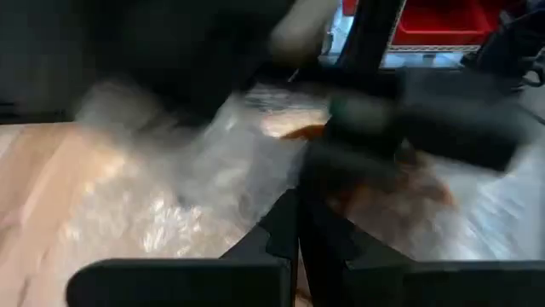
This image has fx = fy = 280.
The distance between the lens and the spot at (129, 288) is 35 millimetres.
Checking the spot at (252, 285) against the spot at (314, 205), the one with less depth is the spot at (252, 285).
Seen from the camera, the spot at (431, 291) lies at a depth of 35 millimetres.
